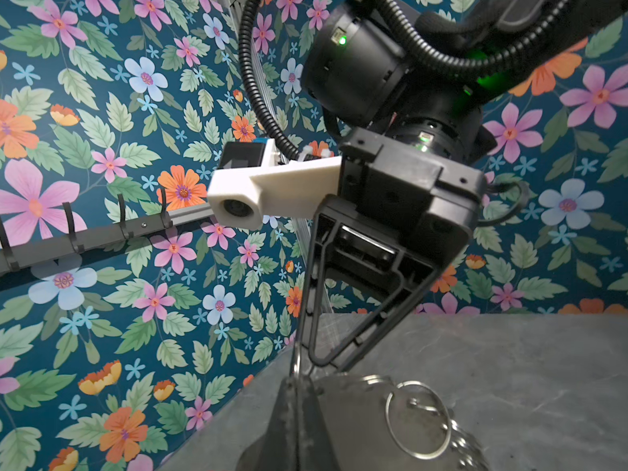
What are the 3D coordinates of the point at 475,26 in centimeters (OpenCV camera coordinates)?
(9.0, -11.0, 15.9)

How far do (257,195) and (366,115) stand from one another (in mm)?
90

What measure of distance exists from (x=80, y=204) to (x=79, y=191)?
0.022m

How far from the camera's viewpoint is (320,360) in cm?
11.9

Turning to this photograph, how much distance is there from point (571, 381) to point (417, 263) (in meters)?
0.440

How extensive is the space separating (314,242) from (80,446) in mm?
553

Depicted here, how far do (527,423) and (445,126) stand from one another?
0.385 metres

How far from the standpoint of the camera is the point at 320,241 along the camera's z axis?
14.0 centimetres

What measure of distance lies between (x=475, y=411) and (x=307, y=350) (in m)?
0.391

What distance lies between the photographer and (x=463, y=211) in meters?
0.111

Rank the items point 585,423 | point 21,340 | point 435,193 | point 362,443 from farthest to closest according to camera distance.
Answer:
point 21,340
point 585,423
point 362,443
point 435,193

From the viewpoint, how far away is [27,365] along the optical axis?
0.374m

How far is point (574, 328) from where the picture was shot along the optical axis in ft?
1.593

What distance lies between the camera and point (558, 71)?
50.6cm

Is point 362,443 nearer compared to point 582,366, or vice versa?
point 362,443

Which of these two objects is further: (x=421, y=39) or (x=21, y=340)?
(x=21, y=340)

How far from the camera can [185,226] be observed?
1.980 ft

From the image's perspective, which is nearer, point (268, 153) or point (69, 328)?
point (268, 153)

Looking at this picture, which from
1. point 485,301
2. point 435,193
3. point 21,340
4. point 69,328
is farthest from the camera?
point 485,301

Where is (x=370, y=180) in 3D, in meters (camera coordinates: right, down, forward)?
(0.025, -0.023, 0.124)

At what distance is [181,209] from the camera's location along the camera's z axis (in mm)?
565

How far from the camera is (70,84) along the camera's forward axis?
0.475 metres

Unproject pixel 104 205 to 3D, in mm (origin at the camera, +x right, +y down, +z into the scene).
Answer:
(-396, -52, 485)
